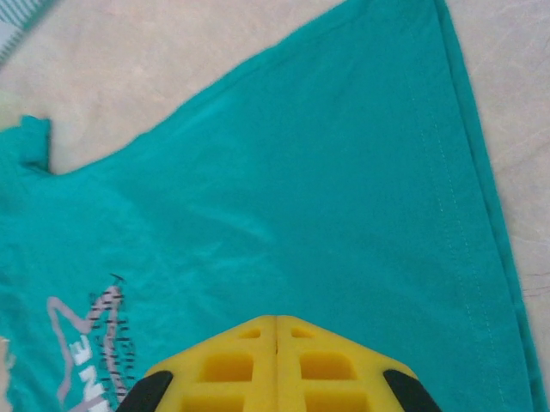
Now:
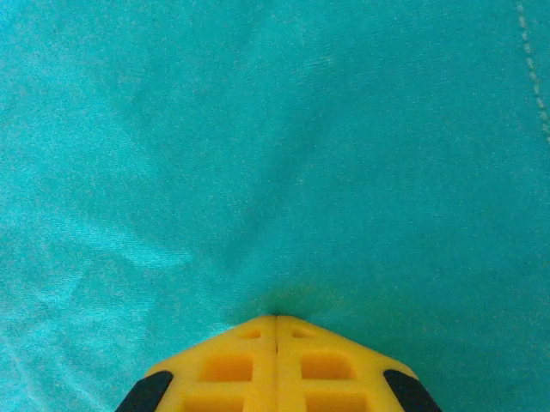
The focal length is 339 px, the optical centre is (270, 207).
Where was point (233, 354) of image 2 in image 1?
moved
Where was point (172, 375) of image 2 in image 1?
on the gripper
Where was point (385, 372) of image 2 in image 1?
on the gripper
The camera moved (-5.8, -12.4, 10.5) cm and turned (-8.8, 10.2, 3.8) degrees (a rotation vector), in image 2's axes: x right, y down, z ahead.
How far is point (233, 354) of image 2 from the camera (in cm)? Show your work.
Match in image 1: it moved, so can't triangulate
Depth by eye ≈ 7.2 cm
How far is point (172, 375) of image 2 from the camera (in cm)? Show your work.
Match in image 1: it moves with the camera, so can't triangulate
Depth by eye ≈ 6.3 cm
